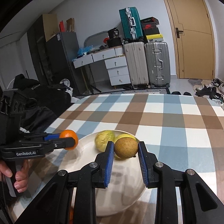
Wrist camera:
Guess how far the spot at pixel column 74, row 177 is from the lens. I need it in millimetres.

65 mm

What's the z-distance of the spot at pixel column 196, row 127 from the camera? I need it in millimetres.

215 mm

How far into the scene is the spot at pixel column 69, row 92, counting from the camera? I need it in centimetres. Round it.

87 cm

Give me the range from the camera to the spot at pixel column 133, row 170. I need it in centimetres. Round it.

18 cm

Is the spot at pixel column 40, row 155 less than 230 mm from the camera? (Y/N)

Y

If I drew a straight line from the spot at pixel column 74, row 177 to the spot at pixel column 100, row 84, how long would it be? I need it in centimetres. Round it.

242 cm

